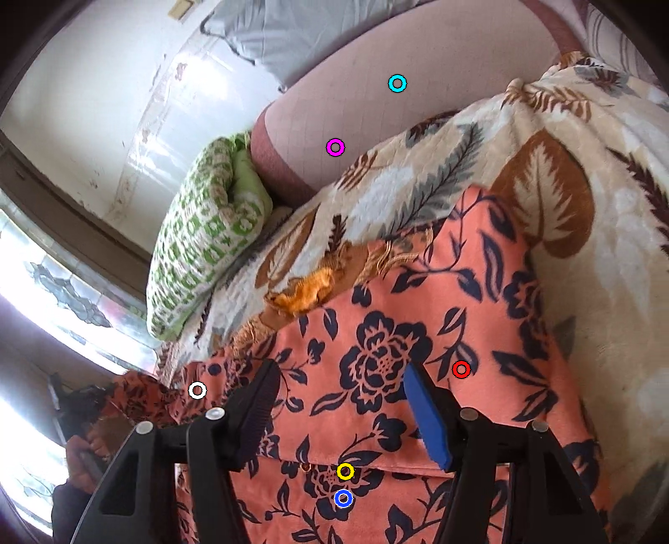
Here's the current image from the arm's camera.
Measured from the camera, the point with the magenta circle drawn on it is 43.2 cm away.
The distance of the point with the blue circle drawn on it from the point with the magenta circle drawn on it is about 51.3 cm.
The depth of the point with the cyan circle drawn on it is 32.8 cm.
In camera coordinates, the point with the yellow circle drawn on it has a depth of 16.2 cm.
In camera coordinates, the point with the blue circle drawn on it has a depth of 14.3 cm.
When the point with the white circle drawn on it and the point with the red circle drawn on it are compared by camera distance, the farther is the point with the white circle drawn on it.
